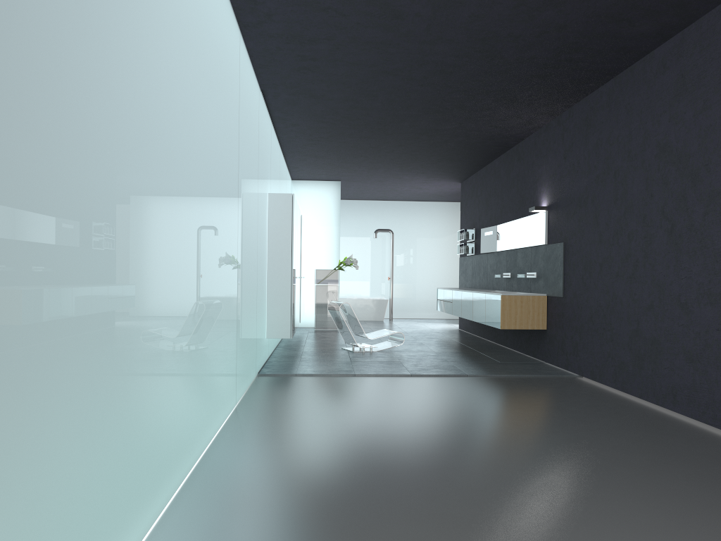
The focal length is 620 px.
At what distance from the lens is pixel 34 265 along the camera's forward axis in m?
1.90

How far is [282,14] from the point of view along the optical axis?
5.91 metres

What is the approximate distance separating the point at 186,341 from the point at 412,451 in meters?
1.92

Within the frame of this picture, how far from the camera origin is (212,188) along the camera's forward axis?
4.86m

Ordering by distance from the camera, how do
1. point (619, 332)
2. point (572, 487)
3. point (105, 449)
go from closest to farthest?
point (105, 449)
point (572, 487)
point (619, 332)

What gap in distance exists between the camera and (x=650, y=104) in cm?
676

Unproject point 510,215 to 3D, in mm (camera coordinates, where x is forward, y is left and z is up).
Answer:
(11804, -2842, 1303)

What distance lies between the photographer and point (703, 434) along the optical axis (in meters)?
5.41

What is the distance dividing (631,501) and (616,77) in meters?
5.59

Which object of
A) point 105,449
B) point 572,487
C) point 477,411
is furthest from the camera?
point 477,411

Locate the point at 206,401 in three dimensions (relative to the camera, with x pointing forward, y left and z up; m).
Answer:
(4.73, 1.17, -0.89)

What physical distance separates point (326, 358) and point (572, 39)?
5.86 metres

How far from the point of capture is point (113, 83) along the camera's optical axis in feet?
8.46

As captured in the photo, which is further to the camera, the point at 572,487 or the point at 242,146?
the point at 242,146

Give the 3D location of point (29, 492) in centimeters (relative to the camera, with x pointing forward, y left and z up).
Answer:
(189, 100, -63)

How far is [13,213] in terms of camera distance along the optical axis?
1.77m

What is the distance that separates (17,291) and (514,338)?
10.5 metres

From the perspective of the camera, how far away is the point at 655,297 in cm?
660

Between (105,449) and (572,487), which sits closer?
(105,449)

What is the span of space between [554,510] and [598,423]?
248cm

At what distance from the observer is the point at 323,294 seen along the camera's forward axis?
1524 cm

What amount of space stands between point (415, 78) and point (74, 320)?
6.39m

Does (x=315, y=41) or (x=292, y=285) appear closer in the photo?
(x=315, y=41)
